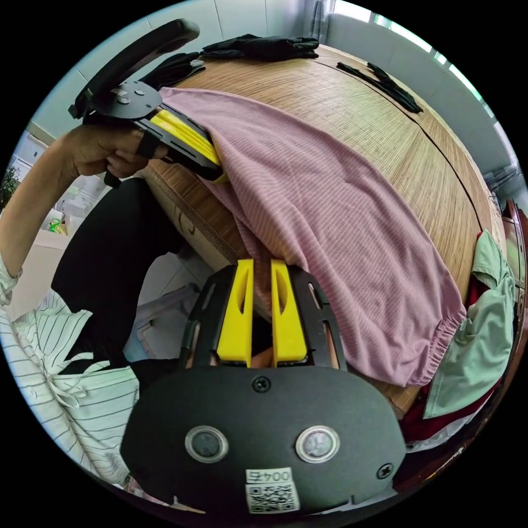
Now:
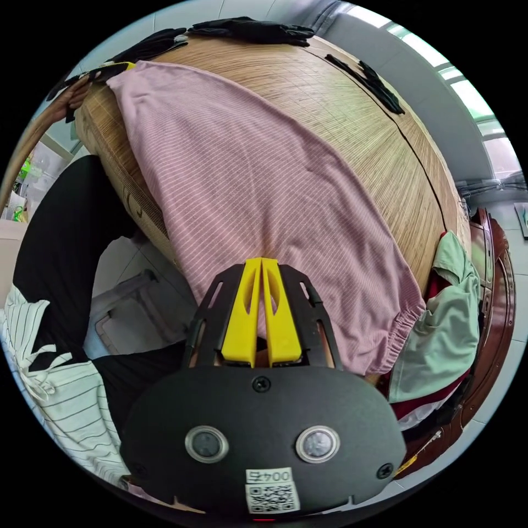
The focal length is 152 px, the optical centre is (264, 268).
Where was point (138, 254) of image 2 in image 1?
[182, 268]
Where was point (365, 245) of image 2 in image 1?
[406, 250]
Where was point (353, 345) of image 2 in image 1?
[396, 353]
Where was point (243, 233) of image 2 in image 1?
[296, 241]
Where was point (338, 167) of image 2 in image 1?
[373, 177]
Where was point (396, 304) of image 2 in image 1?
[438, 311]
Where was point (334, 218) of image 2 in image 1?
[376, 224]
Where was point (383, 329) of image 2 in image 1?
[425, 338]
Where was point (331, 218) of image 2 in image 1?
[373, 225]
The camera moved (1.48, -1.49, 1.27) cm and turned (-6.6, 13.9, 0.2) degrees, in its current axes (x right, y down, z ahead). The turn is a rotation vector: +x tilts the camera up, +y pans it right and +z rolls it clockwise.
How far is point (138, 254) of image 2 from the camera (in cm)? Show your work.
Same point in image 1: (182, 268)
Lens distortion: too large to triangulate
Depth ≈ 59.4 cm
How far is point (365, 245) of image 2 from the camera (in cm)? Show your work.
Same point in image 1: (406, 250)
Lens distortion: too large to triangulate
Depth ≈ 19.2 cm
